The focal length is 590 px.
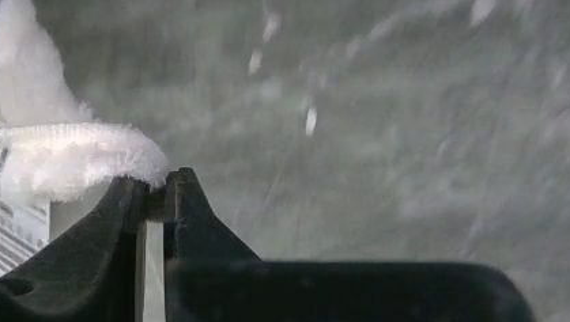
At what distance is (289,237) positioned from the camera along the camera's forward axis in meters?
0.246

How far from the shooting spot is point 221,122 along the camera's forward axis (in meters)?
0.234

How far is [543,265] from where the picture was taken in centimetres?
25.2

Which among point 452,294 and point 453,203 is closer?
point 452,294

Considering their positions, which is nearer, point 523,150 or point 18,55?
point 18,55

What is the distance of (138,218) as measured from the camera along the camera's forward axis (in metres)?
0.105

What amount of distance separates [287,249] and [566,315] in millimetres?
111

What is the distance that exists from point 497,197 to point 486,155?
0.057 feet

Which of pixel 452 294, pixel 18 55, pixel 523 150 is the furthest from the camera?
pixel 523 150

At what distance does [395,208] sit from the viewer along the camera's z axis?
0.245 meters

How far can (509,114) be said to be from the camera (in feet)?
0.780

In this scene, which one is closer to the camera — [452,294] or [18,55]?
[452,294]

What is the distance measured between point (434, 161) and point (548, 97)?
0.047m

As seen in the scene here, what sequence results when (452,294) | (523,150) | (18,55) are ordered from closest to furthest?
(452,294)
(18,55)
(523,150)

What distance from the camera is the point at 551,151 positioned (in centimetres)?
24.2

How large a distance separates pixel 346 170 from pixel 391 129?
23 millimetres

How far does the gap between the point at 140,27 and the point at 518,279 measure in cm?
17.8

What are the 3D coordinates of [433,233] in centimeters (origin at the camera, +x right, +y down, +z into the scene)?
(5.6, 2.7, 24.8)

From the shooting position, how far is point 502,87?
23.5 centimetres

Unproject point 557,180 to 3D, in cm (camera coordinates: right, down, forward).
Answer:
(10.1, 0.6, 24.4)

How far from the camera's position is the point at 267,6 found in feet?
0.734

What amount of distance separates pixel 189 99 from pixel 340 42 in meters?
0.062

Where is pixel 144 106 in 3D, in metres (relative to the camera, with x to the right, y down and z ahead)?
(-0.057, -0.022, 0.231)
